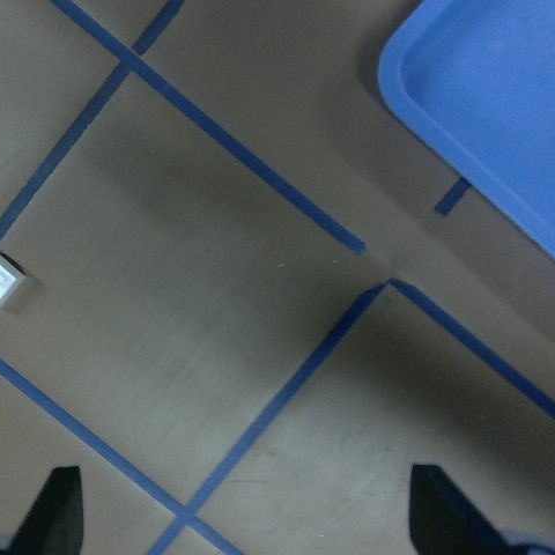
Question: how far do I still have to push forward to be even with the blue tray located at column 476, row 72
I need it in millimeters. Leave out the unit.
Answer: 229

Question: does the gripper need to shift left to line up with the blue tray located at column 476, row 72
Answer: No.

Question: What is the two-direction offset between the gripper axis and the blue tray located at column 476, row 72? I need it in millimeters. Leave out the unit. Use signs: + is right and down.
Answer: [175, -178]

